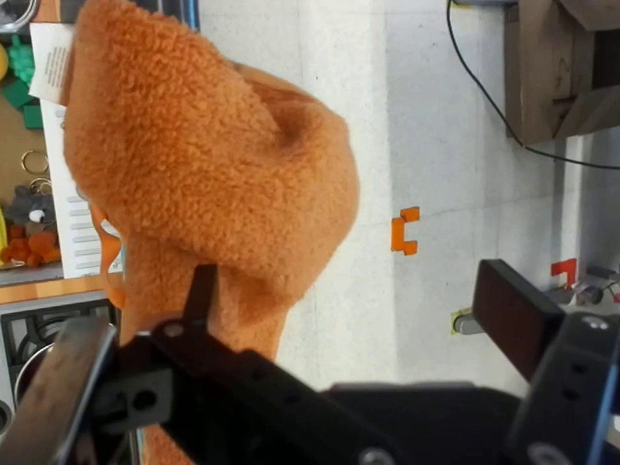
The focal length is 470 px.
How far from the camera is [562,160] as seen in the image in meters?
1.817

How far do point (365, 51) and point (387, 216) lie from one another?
1.669 feet

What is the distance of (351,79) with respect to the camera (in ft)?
4.597

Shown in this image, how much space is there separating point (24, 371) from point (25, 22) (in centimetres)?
42.0

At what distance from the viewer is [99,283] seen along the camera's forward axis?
60.7 centimetres

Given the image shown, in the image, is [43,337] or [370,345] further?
[370,345]

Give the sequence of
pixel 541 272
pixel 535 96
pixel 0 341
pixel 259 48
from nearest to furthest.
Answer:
pixel 0 341
pixel 259 48
pixel 535 96
pixel 541 272

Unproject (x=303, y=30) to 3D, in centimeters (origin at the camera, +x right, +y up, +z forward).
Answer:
(-2.0, 56.0, 131.3)

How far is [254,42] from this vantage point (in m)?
1.264

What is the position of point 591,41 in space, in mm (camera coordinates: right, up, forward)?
(885, 603, 1569)

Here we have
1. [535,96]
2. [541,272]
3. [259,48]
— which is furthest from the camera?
[541,272]

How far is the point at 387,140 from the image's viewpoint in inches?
58.69

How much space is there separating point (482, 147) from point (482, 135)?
39mm

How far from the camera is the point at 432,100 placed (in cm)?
153.0

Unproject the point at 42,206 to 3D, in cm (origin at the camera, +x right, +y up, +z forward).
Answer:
(-37.1, 3.6, 63.2)

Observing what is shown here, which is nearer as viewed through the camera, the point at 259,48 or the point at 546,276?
the point at 259,48

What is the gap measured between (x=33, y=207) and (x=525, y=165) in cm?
161.3

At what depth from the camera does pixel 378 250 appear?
156.1 cm

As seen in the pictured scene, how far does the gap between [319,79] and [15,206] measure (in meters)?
0.940

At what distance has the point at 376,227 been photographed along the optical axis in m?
1.540

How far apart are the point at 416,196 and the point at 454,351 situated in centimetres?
63.3

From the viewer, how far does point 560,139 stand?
1782 millimetres

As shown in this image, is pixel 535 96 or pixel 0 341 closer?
pixel 0 341
